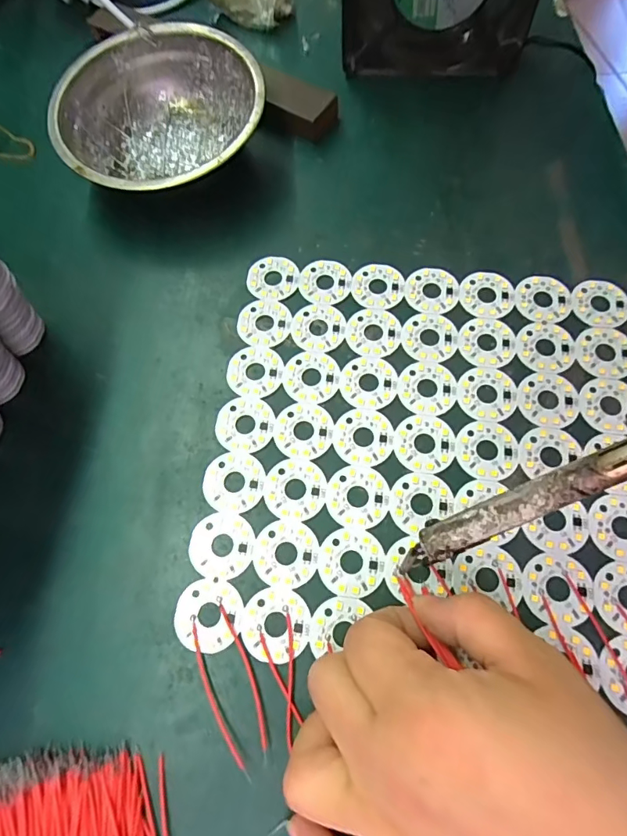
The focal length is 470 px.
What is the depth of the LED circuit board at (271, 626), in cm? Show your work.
Endpoints: (277, 586), (277, 665)
Actual size ≈ 3.5 cm
Apparent size = 665 - 586 = 79 px
Depth = focal length × actual size / apparent size = 470 × 3.5 / 79 = 20.8 cm
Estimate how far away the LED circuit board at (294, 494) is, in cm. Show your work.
Endpoints: (262, 491), (325, 491)
Actual size ≈ 3.1 cm
Apparent size = 325 - 262 = 63 px
Depth = focal length × actual size / apparent size = 470 × 3.1 / 63 = 23.1 cm
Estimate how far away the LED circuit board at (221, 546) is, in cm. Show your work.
Endpoints: (220, 512), (220, 580)
Actual size ≈ 3.2 cm
Apparent size = 580 - 512 = 68 px
Depth = focal length × actual size / apparent size = 470 × 3.2 / 68 = 22.1 cm
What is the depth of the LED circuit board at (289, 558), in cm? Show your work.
Endpoints: (291, 520), (291, 588)
Actual size ≈ 3.2 cm
Apparent size = 588 - 520 = 68 px
Depth = focal length × actual size / apparent size = 470 × 3.2 / 68 = 22.1 cm
